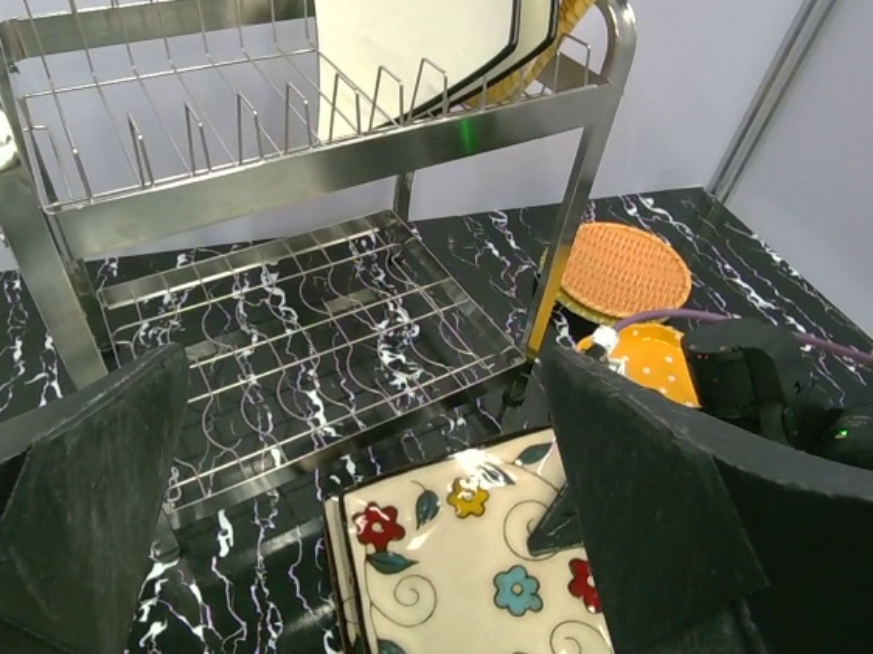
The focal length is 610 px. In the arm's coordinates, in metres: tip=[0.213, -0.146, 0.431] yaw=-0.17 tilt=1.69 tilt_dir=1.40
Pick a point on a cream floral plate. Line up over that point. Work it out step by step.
Cream floral plate: at (435, 569)
Where the gripper would land: below the image
Offset right in the image ≈ 0.071 m
Offset up in the image ≈ 0.113 m
Image right, in the arm's axes = (cos(yaw), sin(yaw)) = (cos(-0.17), sin(-0.17)) = (0.986, -0.169)
Image up, in the arm's axes = (-sin(yaw), cos(yaw)) = (0.169, 0.986)
Move = offset right × image right + offset up × image up = 0.071 × (0.986, -0.169) + 0.113 × (0.169, 0.986) = (0.089, 0.099) m
New position = tip + move = (0.213, -0.146) + (0.089, 0.099) = (0.302, -0.047) m
Length of the move = √(0.089² + 0.099²) = 0.133 m
Already lined up (within 0.02 m)? 0.133 ≥ 0.02, so no
